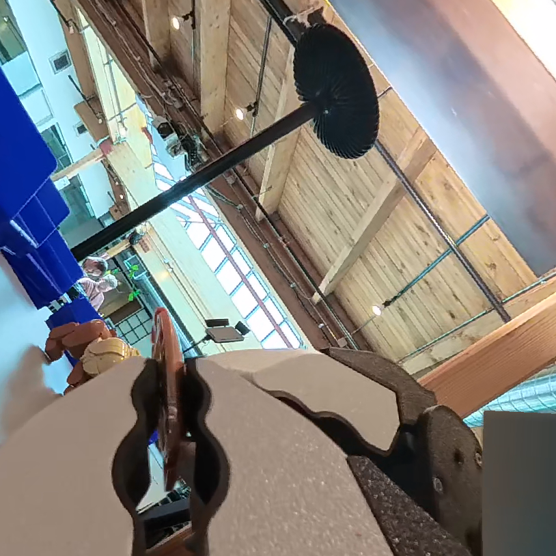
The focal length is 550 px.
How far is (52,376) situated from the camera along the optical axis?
0.473 metres

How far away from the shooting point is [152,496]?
3.335 feet

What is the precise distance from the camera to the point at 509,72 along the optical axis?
2.625 meters

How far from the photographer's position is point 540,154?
99.21 inches
